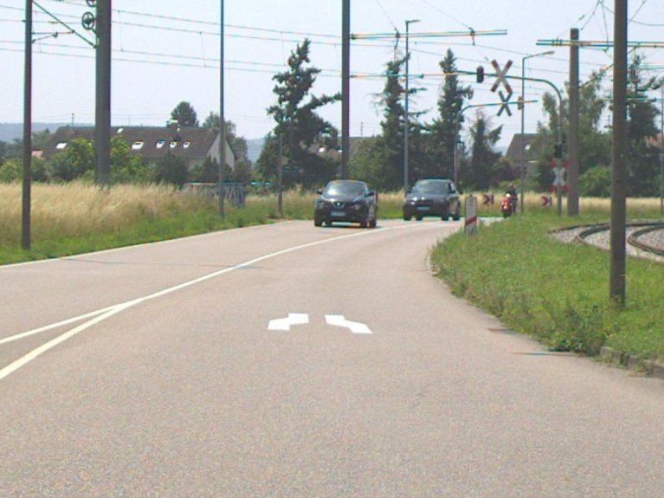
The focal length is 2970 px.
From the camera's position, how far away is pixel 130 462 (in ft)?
58.4

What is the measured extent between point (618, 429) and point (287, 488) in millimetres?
5133

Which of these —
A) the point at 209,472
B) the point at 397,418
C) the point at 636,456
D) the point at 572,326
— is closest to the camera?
the point at 209,472

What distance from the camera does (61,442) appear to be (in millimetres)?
19132

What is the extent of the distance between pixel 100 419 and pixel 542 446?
3.52 metres

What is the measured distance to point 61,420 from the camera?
20924mm

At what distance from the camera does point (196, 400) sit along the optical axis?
917 inches

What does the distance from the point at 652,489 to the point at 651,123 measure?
2064 cm

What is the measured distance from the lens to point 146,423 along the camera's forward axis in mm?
20910

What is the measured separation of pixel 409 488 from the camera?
16.5 metres

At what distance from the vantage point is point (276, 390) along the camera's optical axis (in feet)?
80.7

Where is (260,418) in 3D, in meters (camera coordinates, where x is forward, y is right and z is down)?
(21.37, -0.52, 1.22)

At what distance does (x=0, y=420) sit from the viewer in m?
20.8

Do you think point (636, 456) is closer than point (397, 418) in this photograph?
Yes

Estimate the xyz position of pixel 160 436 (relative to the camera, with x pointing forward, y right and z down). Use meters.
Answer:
(19.55, -1.13, 1.23)

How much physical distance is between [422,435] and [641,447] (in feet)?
5.48

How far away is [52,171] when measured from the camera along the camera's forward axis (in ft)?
223

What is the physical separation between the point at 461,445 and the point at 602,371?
31.4 feet

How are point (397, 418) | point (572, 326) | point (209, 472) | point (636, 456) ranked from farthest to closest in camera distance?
point (572, 326) → point (397, 418) → point (636, 456) → point (209, 472)

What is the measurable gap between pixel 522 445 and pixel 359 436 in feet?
3.97

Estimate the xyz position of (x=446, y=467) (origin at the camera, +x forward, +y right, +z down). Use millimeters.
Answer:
(17664, 682, 1291)

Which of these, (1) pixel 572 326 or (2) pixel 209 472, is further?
(1) pixel 572 326

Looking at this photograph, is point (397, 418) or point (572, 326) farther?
point (572, 326)
